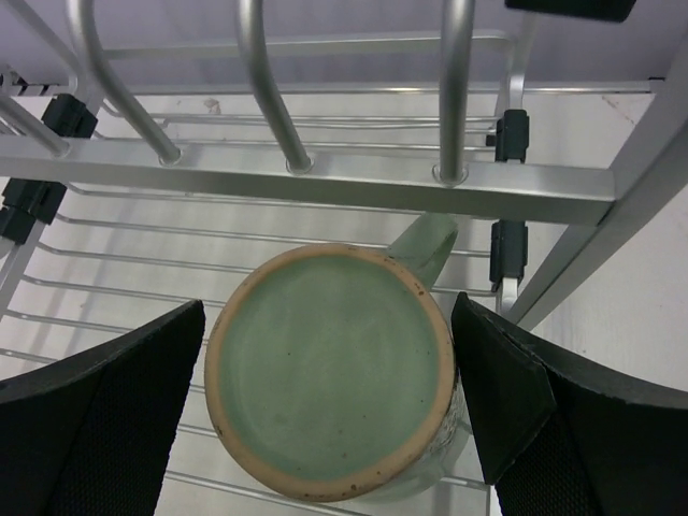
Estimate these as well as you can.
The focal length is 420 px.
**Suppose a robot must pull the dish rack seen at 180,219, not push it, so it ends up further off-centre in the image. Which side of the dish rack seen at 180,219 should the gripper hold, left or right?
[A] left
[B] right**
[A]

**Is it true that the part of the dish rack seen at 180,219 is anywhere but the right half of the image?
[A] no
[B] yes**
[B]

